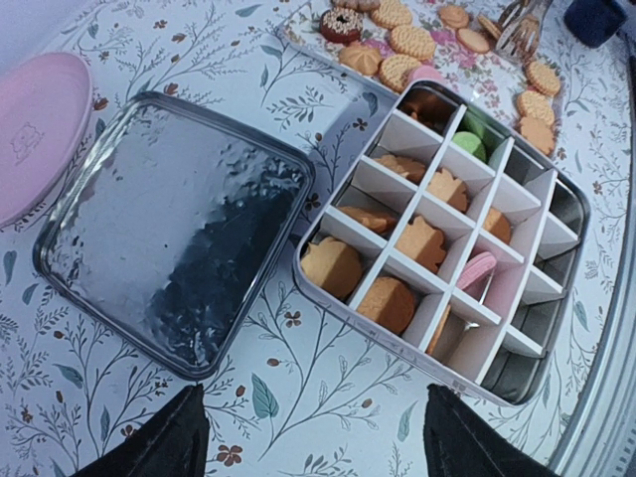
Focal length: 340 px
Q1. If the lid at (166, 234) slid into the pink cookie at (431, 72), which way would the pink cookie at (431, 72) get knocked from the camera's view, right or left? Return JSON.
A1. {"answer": "right"}

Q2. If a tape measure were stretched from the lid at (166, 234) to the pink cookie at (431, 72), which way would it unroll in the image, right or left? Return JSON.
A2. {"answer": "right"}

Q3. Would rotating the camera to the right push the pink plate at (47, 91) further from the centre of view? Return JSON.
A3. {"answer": "yes"}

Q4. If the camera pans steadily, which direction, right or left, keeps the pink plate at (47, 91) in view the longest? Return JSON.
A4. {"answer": "left"}

